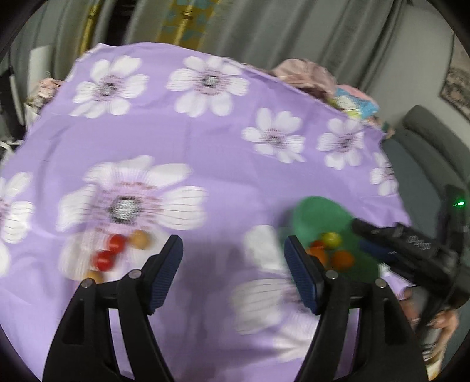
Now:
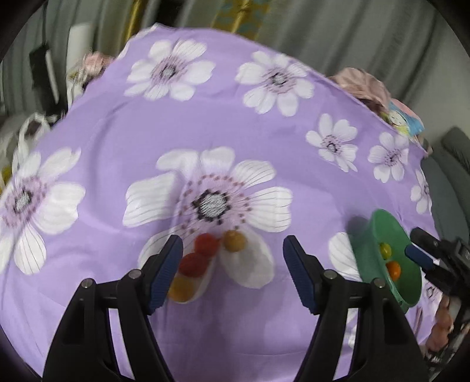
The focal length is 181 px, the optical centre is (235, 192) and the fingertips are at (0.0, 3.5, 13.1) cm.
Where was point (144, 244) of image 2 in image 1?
[68, 245]
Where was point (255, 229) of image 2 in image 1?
[164, 228]
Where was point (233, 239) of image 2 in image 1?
[139, 238]
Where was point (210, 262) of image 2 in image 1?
[118, 258]
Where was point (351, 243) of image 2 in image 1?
[277, 236]
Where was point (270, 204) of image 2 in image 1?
[181, 203]
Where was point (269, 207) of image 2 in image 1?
[180, 206]
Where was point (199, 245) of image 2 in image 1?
[106, 243]
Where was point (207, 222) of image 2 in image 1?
[118, 224]
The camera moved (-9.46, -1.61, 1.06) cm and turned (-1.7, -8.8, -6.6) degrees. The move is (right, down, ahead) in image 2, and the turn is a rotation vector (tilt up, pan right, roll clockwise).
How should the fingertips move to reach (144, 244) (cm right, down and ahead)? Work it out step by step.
Match in image 1: (68, 245)
Lens distortion: too large to triangulate
Estimated depth ≈ 15.3 cm
Right of the camera ≈ -8.8 cm
Down from the camera ≈ 5.1 cm
From the fingertips = (right, down, depth) − fingertips = (-8.8, 5.1, 15.3) − (0.0, 3.5, 13.1) = (-8.8, 1.6, 2.2) cm
Between the fingers? no
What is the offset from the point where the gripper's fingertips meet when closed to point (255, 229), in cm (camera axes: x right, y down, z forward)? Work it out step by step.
Match in image 1: (164, 228)
Lens distortion: too large to triangulate
Estimated depth ≈ 24.0 cm
Right of the camera = (x − centre x) × depth ÷ focal length = (255 − 235) × 24.0 ÷ 181 = 2.7 cm
Down from the camera = (y − centre y) × depth ÷ focal length = (229 − 192) × 24.0 ÷ 181 = 4.9 cm
From the fingertips = (right, down, depth) − fingertips = (2.7, 4.9, 24.0) − (0.0, 3.5, 13.1) = (2.7, 1.4, 10.9) cm
Between the fingers? no
